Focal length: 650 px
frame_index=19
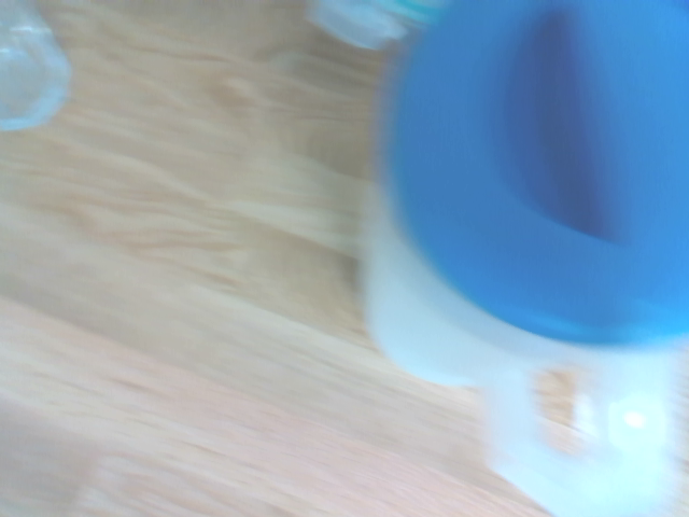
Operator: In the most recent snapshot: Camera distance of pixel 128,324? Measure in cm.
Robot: 39.9
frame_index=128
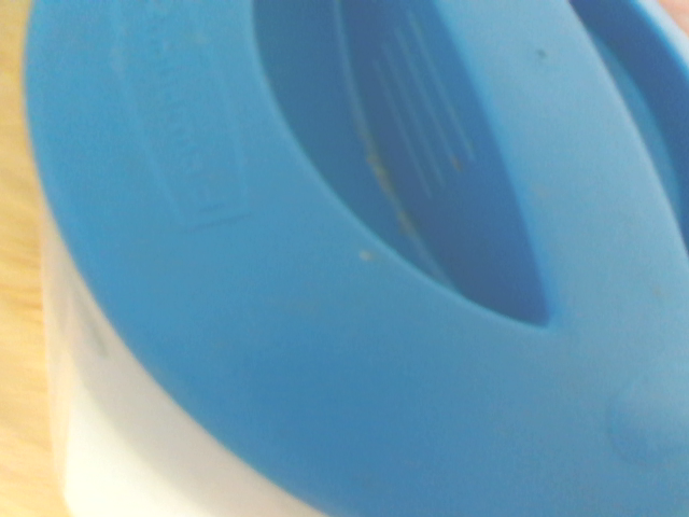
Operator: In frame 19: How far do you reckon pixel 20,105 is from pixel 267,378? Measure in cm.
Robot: 23.9
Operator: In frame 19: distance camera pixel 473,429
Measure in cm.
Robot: 38.8
